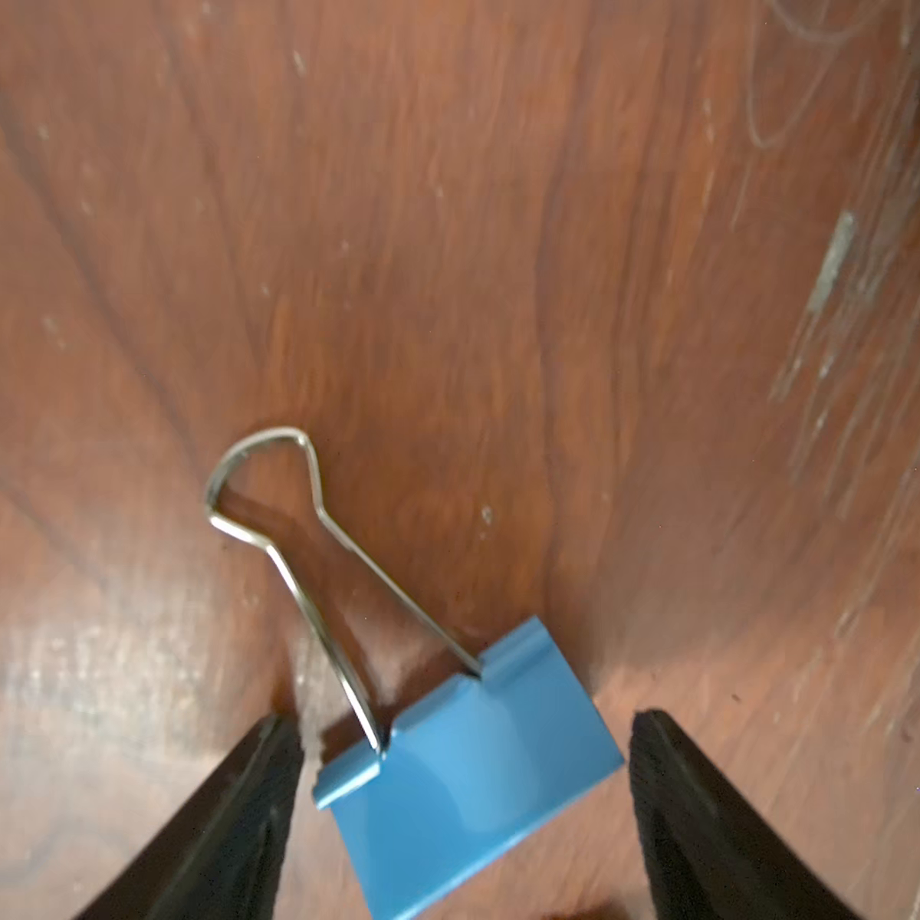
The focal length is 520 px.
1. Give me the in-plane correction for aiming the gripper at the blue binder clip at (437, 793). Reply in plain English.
To aim the arm at the blue binder clip at (437, 793), jog it 6 millimetres to the left and 6 millimetres down.
